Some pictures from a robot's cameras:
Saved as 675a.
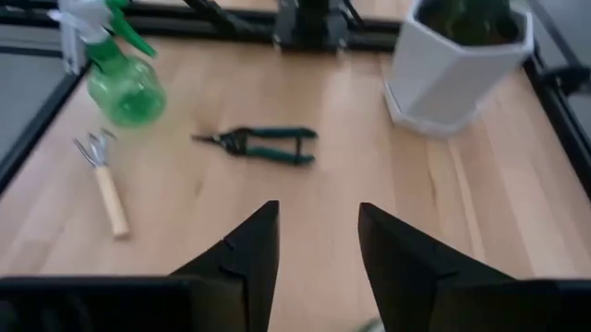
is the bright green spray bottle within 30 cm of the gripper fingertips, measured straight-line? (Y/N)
N

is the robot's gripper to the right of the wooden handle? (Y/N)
Y

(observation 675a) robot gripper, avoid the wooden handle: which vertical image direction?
up

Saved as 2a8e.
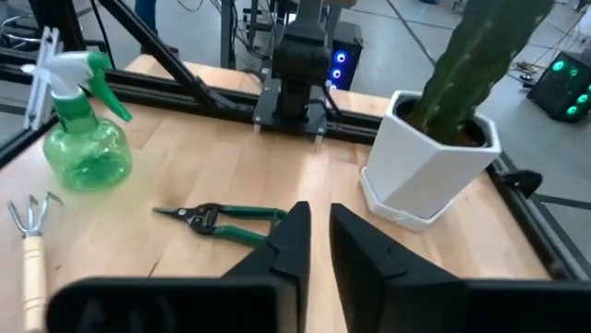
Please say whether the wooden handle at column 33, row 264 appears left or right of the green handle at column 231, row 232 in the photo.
left

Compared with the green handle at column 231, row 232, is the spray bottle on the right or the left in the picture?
left

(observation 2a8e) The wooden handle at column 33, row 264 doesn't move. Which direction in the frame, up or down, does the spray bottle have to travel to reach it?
down

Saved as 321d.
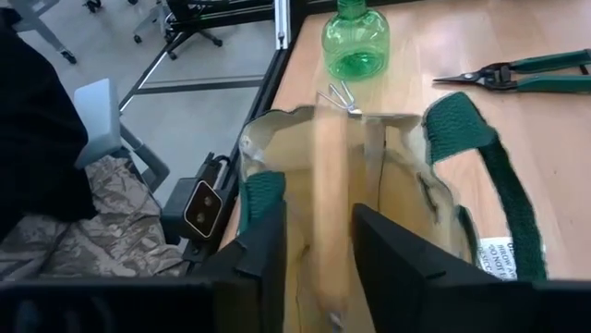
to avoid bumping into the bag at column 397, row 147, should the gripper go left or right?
left

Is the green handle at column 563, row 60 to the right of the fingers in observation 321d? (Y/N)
Y

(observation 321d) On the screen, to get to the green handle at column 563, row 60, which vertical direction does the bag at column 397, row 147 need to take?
up

